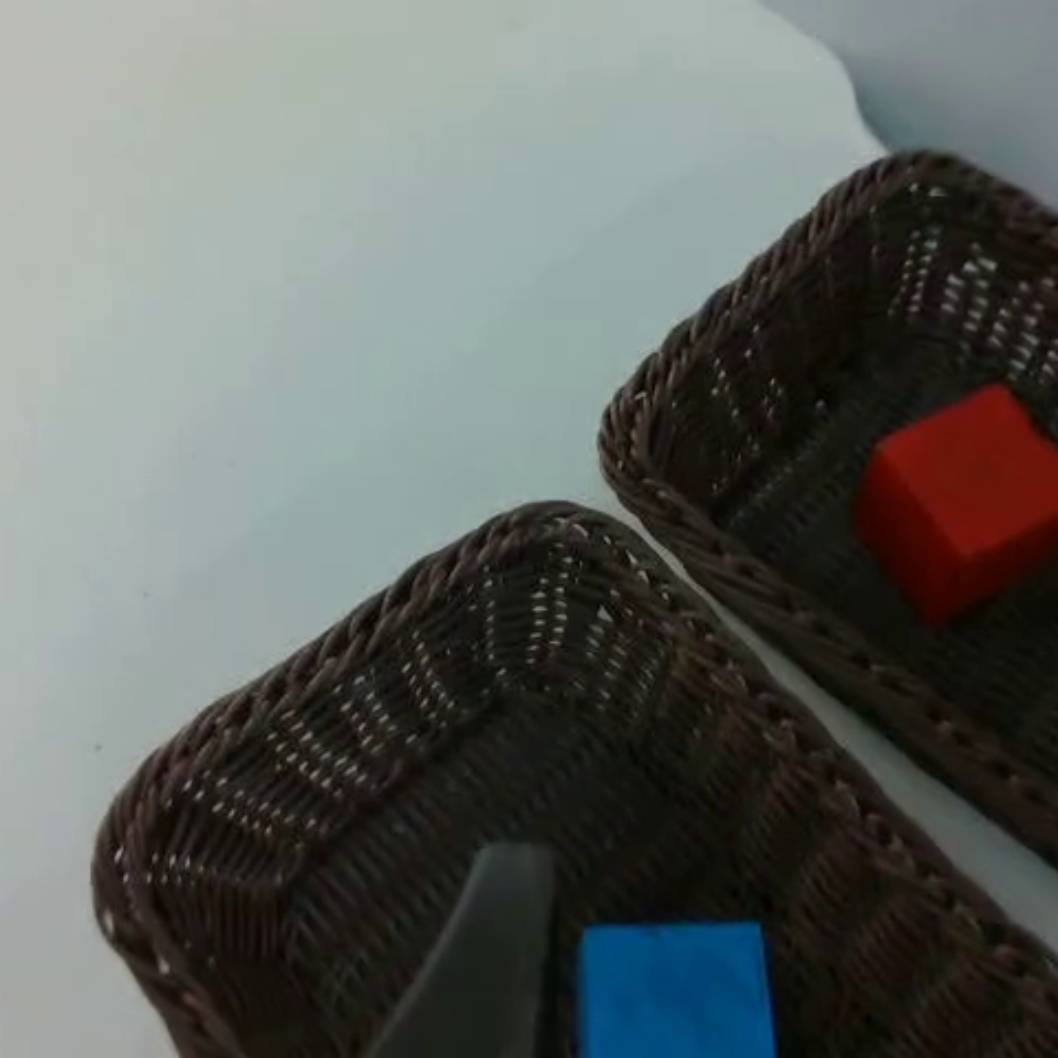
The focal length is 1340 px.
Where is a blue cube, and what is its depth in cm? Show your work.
Location: (675, 992)
Opposite edges: (578, 988), (770, 988)
Apparent span = 770 − 578 = 192 px
Actual span ≈ 5.1 cm
Depth = focal length × actual span / apparent span = 1340 × 5.1 / 192 = 35.6 cm
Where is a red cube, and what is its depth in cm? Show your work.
Location: (975, 494)
Opposite edges: (882, 561), (1046, 438)
Apparent span = √((1046 − 882)² + (561 − 438)²) = 205 px
Actual span ≈ 6.5 cm
Depth = focal length × actual span / apparent span = 1340 × 6.5 / 205 = 42.5 cm
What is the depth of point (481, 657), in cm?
44.0
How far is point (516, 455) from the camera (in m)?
0.511
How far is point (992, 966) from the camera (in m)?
0.364
